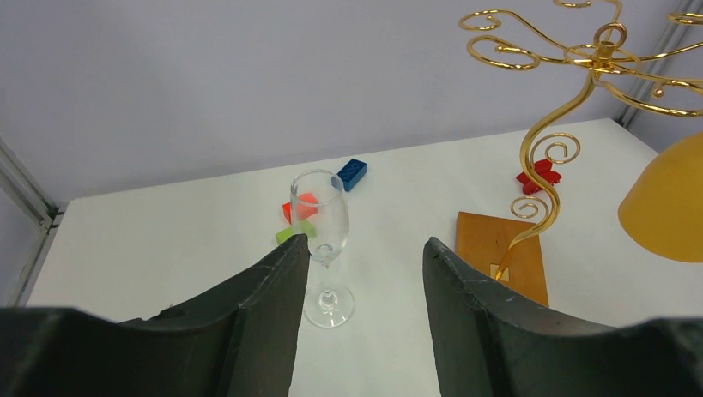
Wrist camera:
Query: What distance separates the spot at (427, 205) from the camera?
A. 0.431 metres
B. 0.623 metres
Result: B
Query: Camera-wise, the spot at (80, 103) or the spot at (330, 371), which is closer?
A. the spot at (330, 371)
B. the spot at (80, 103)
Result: A
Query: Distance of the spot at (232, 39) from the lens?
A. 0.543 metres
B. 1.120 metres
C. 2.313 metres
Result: A
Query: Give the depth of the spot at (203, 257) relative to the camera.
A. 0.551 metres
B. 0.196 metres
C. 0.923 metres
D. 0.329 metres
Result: A
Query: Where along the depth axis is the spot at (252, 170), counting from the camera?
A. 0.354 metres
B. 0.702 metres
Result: B
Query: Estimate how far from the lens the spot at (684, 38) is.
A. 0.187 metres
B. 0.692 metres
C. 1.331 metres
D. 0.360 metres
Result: B
